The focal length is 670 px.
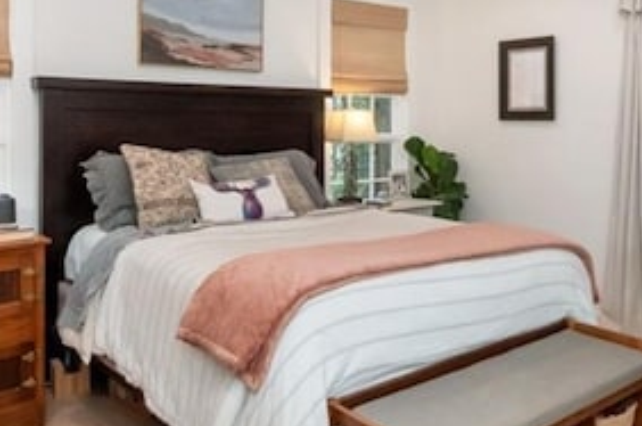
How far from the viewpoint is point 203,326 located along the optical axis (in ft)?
7.28

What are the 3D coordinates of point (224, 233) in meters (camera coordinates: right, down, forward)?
(-0.41, 0.08, 3.06)

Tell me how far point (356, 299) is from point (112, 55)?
2.40 m

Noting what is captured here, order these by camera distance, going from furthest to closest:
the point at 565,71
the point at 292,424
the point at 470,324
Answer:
the point at 565,71
the point at 470,324
the point at 292,424

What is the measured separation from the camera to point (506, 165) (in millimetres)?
4829

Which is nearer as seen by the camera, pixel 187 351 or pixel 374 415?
pixel 374 415

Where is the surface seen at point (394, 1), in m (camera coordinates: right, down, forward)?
(0.57, -1.60, 4.89)

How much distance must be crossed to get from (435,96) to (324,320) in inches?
142

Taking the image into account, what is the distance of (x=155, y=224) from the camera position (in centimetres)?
330

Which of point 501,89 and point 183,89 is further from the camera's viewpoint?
point 501,89

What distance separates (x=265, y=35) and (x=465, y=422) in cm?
306

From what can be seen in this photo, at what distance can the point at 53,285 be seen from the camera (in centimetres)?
364

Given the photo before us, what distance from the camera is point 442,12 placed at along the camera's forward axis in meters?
5.21

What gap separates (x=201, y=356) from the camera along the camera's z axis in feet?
7.63

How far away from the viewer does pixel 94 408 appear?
134 inches

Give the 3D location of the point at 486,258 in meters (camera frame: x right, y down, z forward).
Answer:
(0.63, 0.17, 2.48)

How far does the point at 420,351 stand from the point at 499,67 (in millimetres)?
3119

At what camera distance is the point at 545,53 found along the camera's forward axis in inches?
174

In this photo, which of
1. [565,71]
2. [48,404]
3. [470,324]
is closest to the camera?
[470,324]

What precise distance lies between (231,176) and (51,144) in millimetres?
911

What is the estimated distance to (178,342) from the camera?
2445mm

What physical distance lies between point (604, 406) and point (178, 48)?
9.85ft
